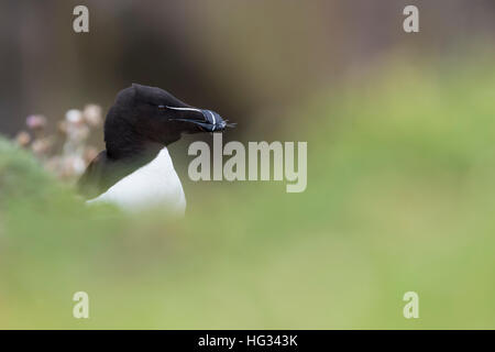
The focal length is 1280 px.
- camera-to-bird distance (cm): 105.8
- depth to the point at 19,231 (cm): 59.9
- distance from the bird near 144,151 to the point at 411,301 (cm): 51.0
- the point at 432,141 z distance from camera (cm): 65.9
